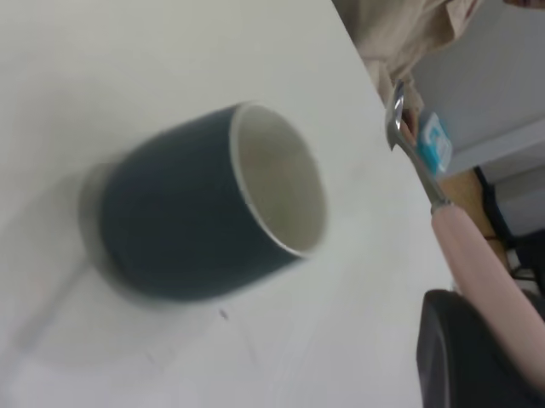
* **the spot at pixel (15, 287) observed depth:** 21.8 centimetres.
* **3D dist the spot at pixel (158, 271) to the spot at pixel (441, 121):** 141.0 centimetres.
* **depth to the spot at pixel (296, 219):** 25.5 centimetres.
* **viewer distance to the spot at pixel (481, 53):** 140.8 centimetres.
* **the spot at pixel (158, 271) z distance from camera:** 24.6 centimetres.
* **deeper of the spot at pixel (443, 161) and the spot at pixel (355, 362):** The spot at pixel (443, 161).
* **estimated 3D distance, the spot at pixel (296, 219) to the spot at pixel (481, 53):** 133.9 centimetres.
* **estimated 3D distance, the spot at pixel (15, 287) to the spot at pixel (355, 362):** 28.9 centimetres.
